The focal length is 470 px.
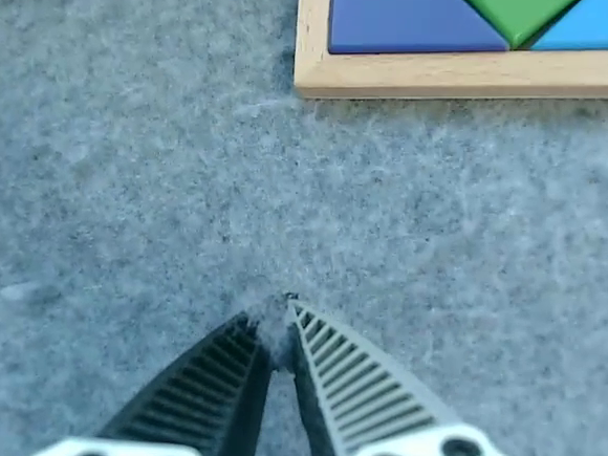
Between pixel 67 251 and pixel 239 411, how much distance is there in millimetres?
88

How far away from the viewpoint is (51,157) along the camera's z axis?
15.3 cm

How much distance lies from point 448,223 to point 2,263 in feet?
0.45

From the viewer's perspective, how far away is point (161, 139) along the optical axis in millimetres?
147

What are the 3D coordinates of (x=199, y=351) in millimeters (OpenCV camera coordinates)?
(-23, 27, 104)

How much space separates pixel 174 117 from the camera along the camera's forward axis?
0.481 ft

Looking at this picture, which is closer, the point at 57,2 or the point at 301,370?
the point at 301,370

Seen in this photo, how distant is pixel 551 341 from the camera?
122 millimetres

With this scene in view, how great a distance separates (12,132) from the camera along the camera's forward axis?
15.6 centimetres

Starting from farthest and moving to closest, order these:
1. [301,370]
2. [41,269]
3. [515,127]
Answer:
[41,269], [515,127], [301,370]

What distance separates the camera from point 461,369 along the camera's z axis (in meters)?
0.13

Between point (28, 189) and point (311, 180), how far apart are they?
0.300 feet

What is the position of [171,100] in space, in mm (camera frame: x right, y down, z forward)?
(-41, -39, 147)

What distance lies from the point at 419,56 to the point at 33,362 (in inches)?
5.78

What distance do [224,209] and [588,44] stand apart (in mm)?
107

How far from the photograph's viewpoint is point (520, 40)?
123mm

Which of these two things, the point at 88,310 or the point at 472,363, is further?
the point at 88,310

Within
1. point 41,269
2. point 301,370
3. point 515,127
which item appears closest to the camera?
point 301,370

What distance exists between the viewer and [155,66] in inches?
5.88

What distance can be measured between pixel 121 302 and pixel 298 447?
0.221 ft

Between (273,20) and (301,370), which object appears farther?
(273,20)

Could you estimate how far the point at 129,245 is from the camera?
0.15m

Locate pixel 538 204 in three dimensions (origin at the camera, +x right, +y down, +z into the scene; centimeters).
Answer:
(6.3, -0.6, 12.6)
